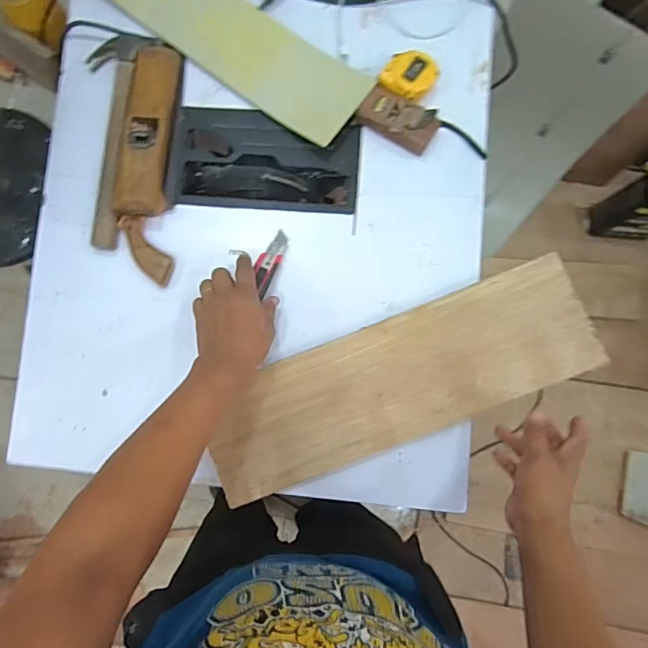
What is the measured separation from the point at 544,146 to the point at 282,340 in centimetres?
103.5

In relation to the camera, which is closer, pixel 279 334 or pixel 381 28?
pixel 279 334

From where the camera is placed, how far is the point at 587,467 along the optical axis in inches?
57.57

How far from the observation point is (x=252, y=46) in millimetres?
700

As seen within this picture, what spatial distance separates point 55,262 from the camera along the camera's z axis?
627 mm

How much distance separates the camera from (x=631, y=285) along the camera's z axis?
1.400 metres

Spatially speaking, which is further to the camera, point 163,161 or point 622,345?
point 622,345

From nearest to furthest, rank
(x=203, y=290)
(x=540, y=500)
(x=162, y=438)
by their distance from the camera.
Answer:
1. (x=162, y=438)
2. (x=540, y=500)
3. (x=203, y=290)

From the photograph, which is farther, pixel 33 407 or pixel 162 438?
pixel 33 407

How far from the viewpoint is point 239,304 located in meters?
0.555

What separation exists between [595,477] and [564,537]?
110.2cm

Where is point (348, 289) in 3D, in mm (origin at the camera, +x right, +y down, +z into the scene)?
(26, -44, 661)

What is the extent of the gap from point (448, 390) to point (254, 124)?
43.9 cm

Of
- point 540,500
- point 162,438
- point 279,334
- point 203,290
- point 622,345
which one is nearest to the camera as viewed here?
point 162,438

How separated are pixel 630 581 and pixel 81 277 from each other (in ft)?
5.390

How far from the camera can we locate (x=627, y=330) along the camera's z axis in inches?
58.82

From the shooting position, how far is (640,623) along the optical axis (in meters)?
1.483

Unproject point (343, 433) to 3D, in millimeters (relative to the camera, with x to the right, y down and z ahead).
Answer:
(19, 141, 614)

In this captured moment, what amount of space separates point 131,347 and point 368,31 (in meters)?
0.545

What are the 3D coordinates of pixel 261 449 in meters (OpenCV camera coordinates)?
(-0.083, 0.160, 0.598)

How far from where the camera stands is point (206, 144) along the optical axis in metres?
0.688

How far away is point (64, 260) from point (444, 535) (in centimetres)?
124.7

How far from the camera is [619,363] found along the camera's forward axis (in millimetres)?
1535
